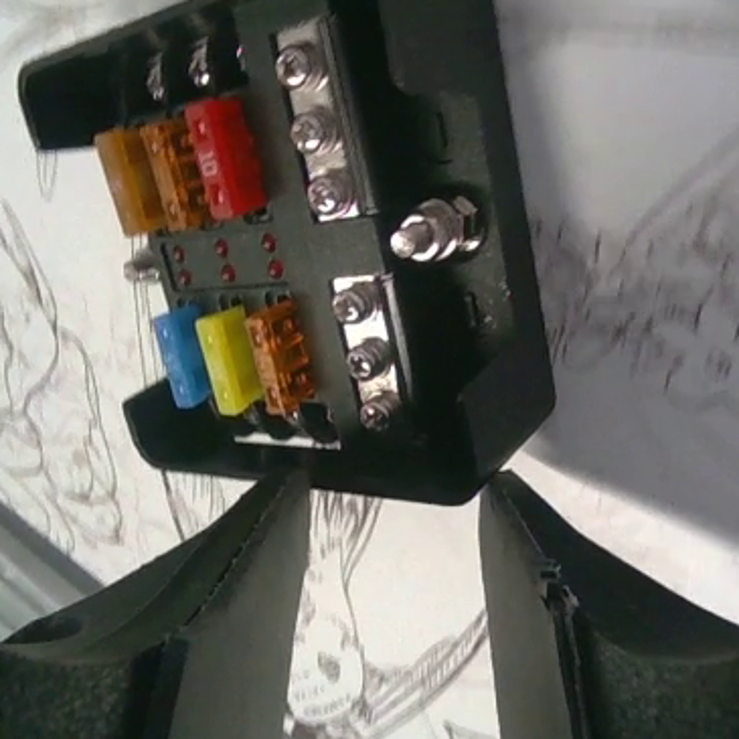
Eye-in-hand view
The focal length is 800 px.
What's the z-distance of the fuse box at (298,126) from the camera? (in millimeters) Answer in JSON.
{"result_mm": 124}
